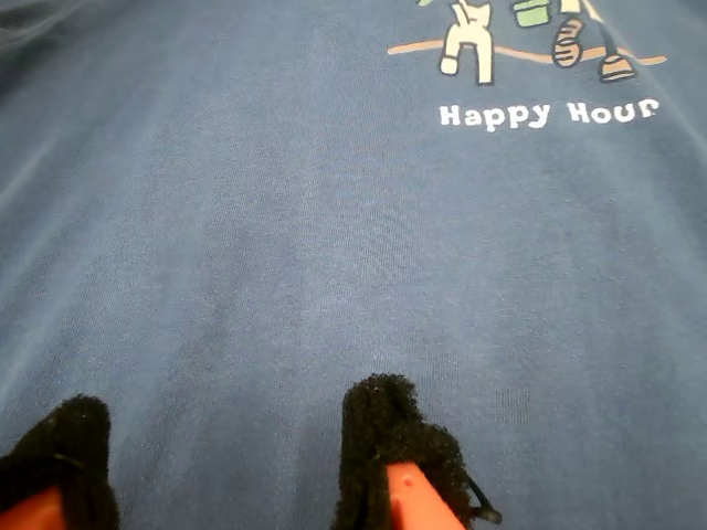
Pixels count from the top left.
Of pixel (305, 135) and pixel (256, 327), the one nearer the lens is pixel (256, 327).
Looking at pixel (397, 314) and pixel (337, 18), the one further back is pixel (337, 18).
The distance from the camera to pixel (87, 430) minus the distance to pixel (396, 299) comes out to -0.04m.
